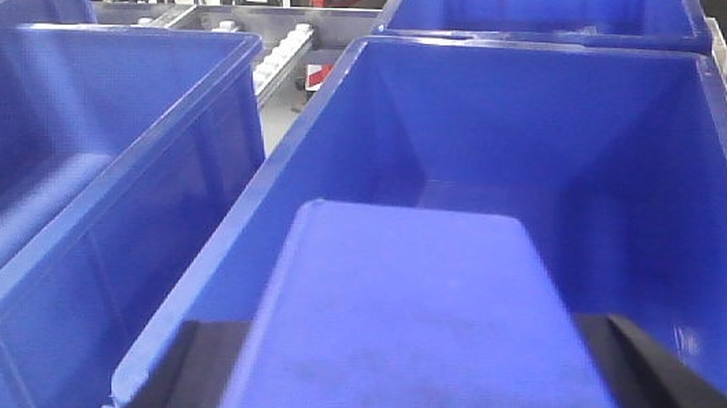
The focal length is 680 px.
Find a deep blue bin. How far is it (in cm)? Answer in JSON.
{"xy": [417, 388], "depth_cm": 7.0}
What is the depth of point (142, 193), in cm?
54.4
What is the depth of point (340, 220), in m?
0.104
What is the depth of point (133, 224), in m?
0.539
